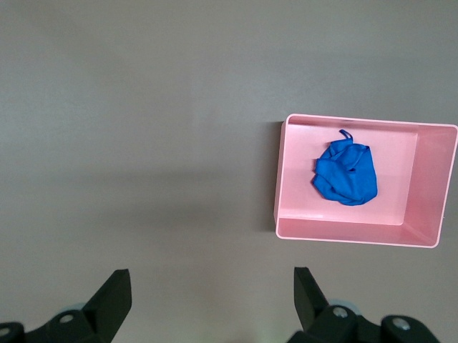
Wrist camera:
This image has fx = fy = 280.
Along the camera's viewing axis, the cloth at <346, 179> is 58 centimeters out.
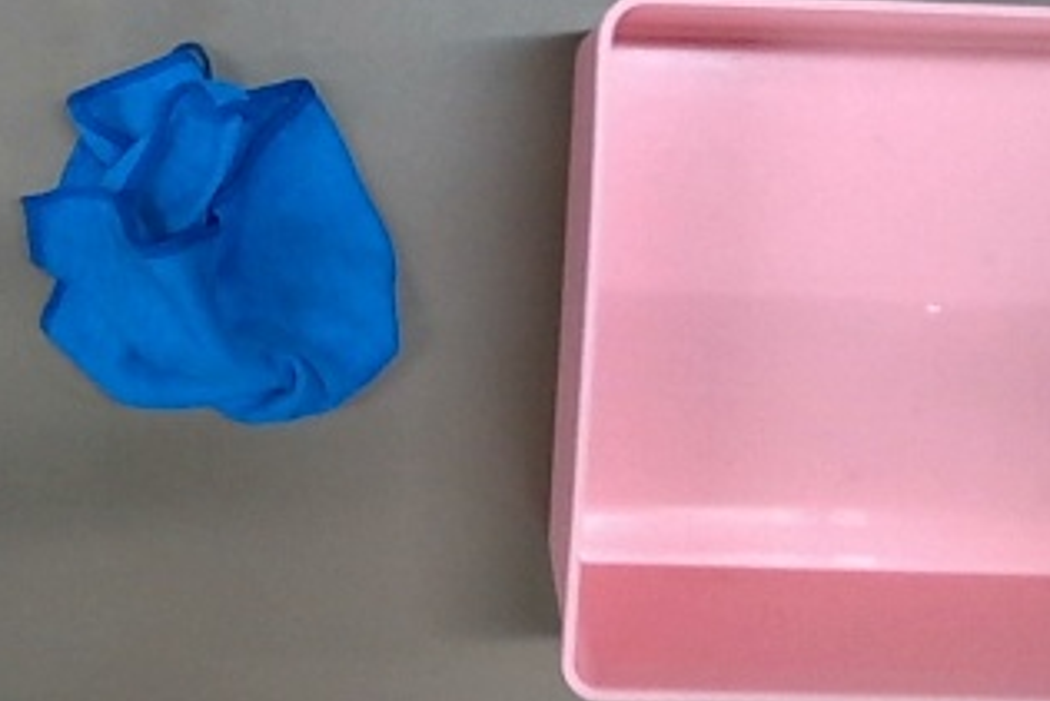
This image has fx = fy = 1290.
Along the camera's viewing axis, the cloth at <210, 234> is 50 centimeters out.
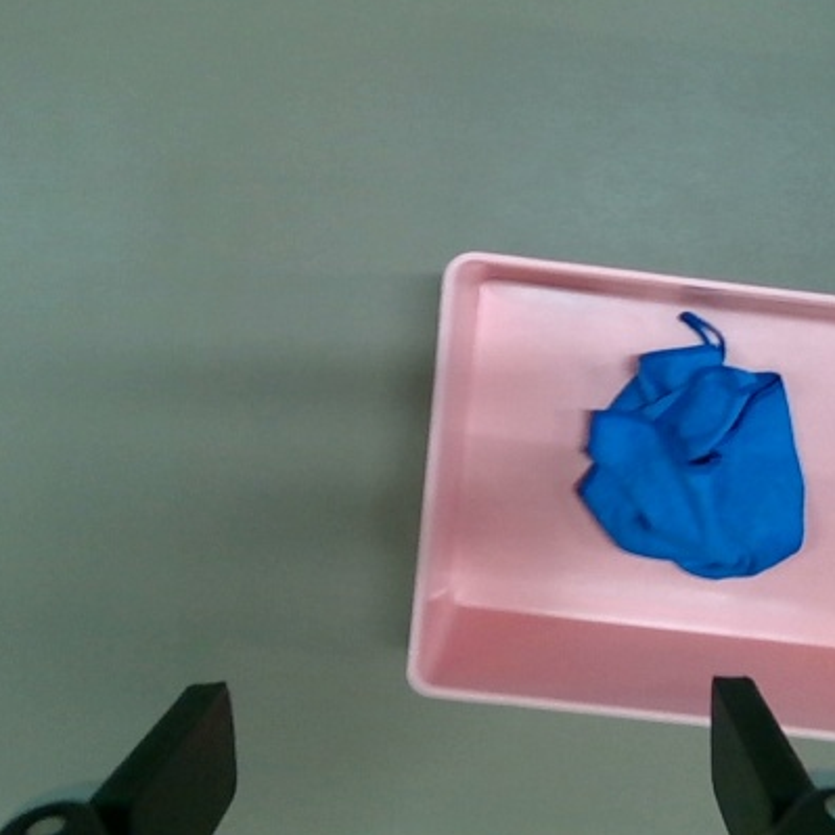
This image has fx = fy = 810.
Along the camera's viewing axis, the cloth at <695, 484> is 47 centimeters out.
